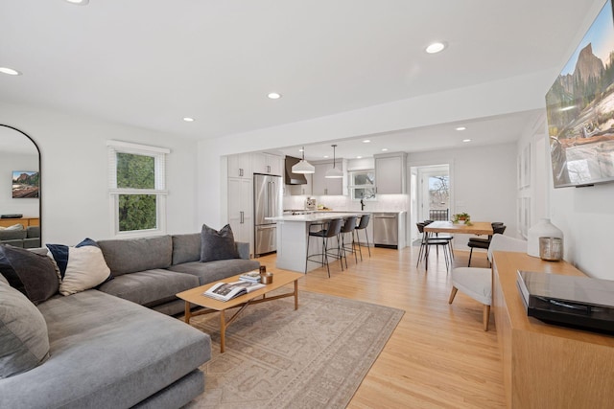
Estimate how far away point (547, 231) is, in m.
2.186
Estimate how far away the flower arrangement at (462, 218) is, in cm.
503.1
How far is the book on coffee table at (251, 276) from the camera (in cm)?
282.9
